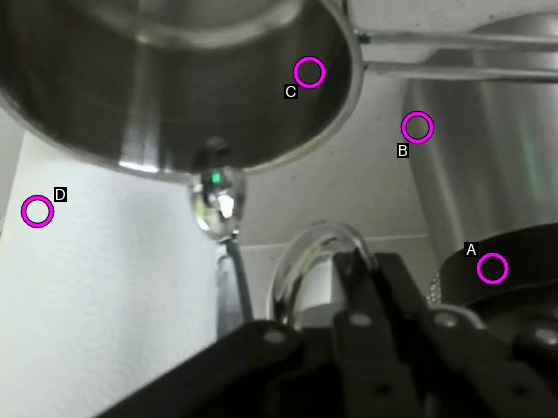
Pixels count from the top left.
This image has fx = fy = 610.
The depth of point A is 13.2 inches.
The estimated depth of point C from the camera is 12.7 inches.
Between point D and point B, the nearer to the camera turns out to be point D.
